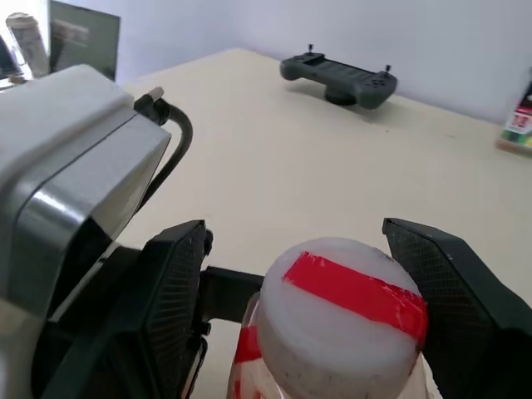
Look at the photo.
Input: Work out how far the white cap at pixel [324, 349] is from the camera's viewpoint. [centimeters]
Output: Around 6.5 cm.
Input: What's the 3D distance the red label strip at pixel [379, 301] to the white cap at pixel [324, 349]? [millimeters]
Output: Somewhere around 15 mm.
